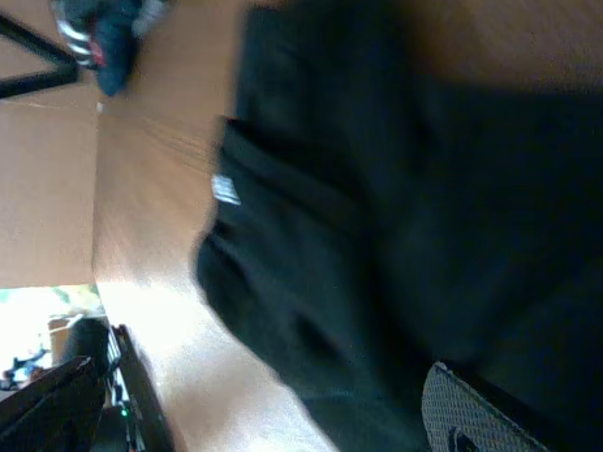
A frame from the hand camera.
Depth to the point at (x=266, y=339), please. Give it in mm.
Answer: 252 mm.
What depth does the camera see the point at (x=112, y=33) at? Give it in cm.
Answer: 50.0 cm.
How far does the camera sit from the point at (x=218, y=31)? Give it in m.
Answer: 0.362 m.
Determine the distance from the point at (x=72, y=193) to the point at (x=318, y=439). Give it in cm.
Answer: 84.8 cm.
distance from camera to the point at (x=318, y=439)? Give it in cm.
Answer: 25.0 cm.
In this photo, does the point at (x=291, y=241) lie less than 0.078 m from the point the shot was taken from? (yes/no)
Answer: No.
